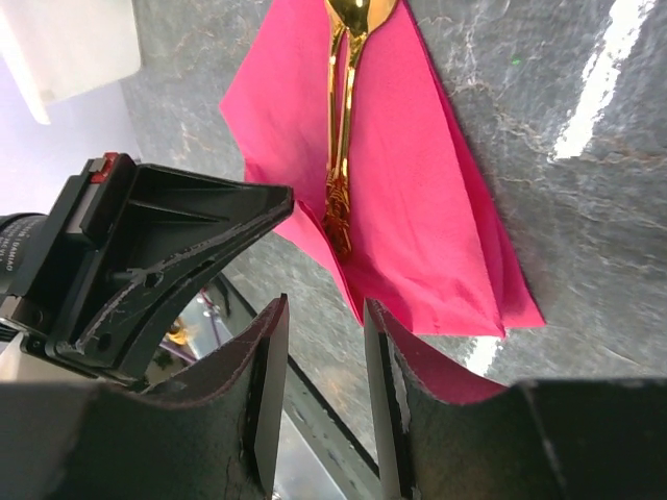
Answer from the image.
measured depth of pixel <499, 224> ... 16 centimetres.
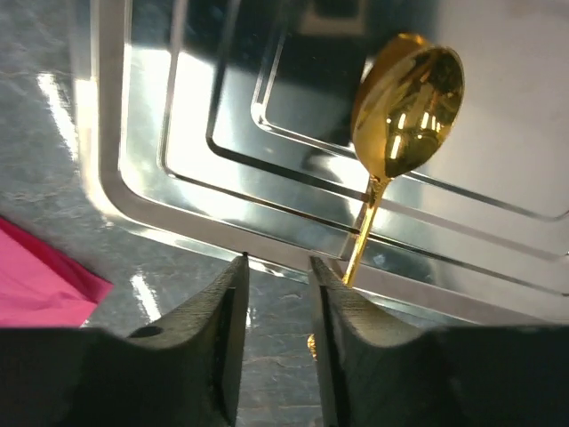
measured depth of pixel <255, 275> ... 24 centimetres.
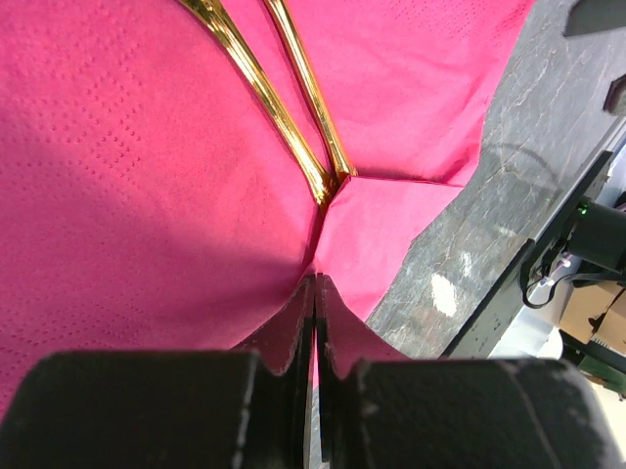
measured depth of pixel <120, 152> ... 9 centimetres.
